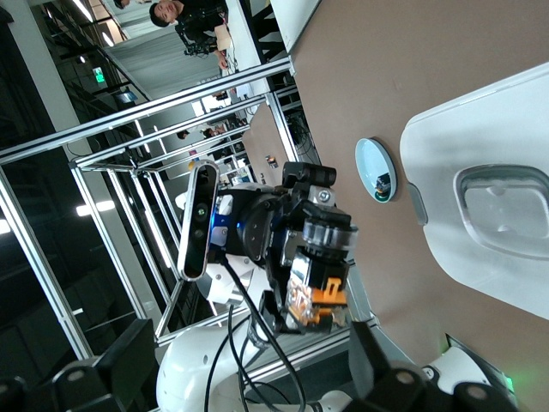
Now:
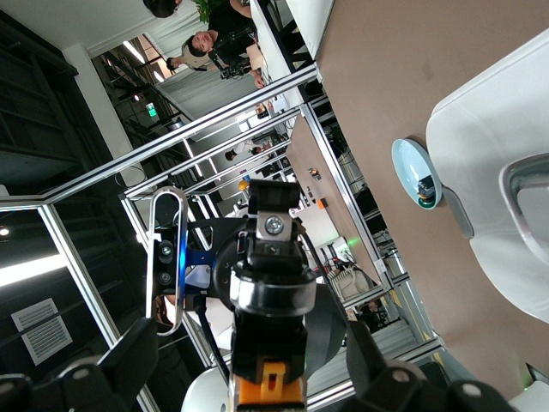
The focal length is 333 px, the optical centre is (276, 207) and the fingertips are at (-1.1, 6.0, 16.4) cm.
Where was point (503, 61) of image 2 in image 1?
[472, 93]
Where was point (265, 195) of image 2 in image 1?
[314, 174]
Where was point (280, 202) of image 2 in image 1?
[323, 181]
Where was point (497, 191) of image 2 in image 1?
[450, 189]
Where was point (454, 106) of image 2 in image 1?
[427, 121]
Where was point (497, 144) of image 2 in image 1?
[455, 154]
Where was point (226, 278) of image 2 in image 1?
[254, 236]
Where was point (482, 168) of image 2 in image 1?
[441, 171]
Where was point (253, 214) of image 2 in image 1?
[292, 188]
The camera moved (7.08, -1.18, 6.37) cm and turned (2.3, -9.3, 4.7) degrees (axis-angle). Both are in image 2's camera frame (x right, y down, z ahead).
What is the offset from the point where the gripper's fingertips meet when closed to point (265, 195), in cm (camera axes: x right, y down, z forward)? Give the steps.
In image 1: (314, 174)
Lens distortion: small
Without the rotation = (314, 174) rotated by (-2.3, 9.3, -4.7) degrees = (368, 181)
Parallax in x = 368 - 265 = 103 px
Pixels from centre = 368 - 276 = 92 px
Depth = (focal length × move right - pixels from centre × move ahead) / parallax = (333 × 7.08 - 92 × 6.37) / 103 = (2357.64 - 586.04) / 103 = 1771.6 / 103 = 17.2 cm
Right of the camera = (x - centre x) × depth / focal length = (265 - 276) × 17.2 / 333 = -0.6 cm
Down from the camera = (y - centre y) × depth / focal length = (195 - 207) × 17.2 / 333 = -0.6 cm
Offset = (right, down, depth) - fingertips = (-0.6, -0.6, 17.2) - (-1.1, 6.0, 16.4) = (0.5, -6.6, 0.8) cm
If I closed now, would that point be between the fingertips? no
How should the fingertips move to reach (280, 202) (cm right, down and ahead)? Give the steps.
In image 1: (323, 181)
Lens distortion: small
Without the rotation = (323, 181) rotated by (-2.3, 9.3, -4.7) degrees = (378, 188)
Parallax in x = 378 - 280 = 98 px
Pixels from centre = 378 - 276 = 102 px
Depth = (focal length × move right - pixels from centre × move ahead) / parallax = (333 × 7.08 - 102 × 6.37) / 98 = (2357.64 - 649.74) / 98 = 1707.9 / 98 = 17.4 cm
Right of the camera = (x - centre x) × depth / focal length = (280 - 276) × 17.4 / 333 = 0.2 cm
Down from the camera = (y - centre y) × depth / focal length = (202 - 207) × 17.4 / 333 = -0.3 cm
Offset = (right, down, depth) - fingertips = (0.2, -0.3, 17.4) - (-1.1, 6.0, 16.4) = (1.3, -6.3, 1.0) cm
If I closed now, would that point be between the fingertips? no
